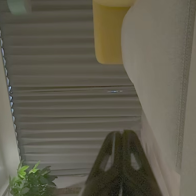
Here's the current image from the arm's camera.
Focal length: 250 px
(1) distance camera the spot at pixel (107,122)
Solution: around 157.9 inches
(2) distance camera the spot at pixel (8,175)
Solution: around 170.0 inches
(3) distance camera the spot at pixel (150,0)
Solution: around 32.5 inches
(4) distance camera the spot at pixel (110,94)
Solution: around 152.8 inches
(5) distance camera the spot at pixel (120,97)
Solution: around 152.9 inches
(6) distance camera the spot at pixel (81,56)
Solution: around 147.7 inches
